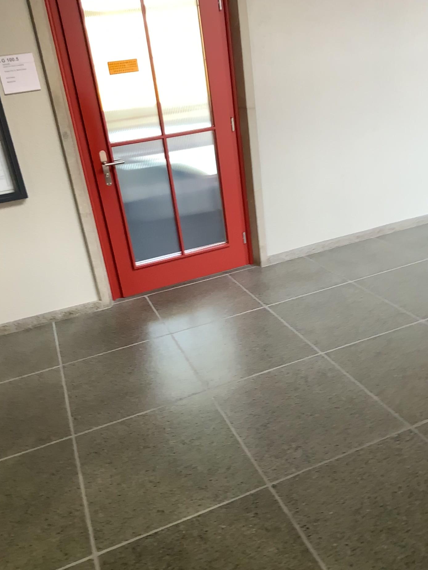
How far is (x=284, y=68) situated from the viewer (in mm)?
3502

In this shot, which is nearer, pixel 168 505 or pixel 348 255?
pixel 168 505

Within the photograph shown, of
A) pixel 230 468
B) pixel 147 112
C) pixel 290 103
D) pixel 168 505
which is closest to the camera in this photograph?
pixel 168 505

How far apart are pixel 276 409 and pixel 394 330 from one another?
0.95 m

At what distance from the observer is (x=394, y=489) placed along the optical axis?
1.81 metres

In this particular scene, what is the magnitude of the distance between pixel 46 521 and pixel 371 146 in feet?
11.5

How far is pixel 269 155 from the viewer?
3.68 m

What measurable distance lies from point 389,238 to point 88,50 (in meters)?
2.75

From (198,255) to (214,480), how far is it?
7.01 feet

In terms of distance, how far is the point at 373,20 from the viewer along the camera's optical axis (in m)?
3.64

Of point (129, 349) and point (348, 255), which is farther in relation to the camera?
point (348, 255)

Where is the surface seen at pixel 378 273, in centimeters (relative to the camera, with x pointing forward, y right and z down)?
(355, 120, -8)

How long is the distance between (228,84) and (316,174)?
99 centimetres

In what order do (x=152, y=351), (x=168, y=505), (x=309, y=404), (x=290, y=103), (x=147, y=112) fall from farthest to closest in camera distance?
1. (x=290, y=103)
2. (x=147, y=112)
3. (x=152, y=351)
4. (x=309, y=404)
5. (x=168, y=505)

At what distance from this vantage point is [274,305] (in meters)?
3.30

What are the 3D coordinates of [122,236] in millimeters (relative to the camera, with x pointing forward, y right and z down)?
(3545, -663, -351)

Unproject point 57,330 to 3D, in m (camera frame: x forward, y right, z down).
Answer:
(3.32, -1.06, 0.31)

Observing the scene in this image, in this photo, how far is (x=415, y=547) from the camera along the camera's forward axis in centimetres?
159

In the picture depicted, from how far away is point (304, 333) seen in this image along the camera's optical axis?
9.59ft

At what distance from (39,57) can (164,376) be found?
2045 millimetres

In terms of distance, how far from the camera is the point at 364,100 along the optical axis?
12.5 feet

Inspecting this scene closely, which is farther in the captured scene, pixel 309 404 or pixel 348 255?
pixel 348 255

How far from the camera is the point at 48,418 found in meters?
2.44
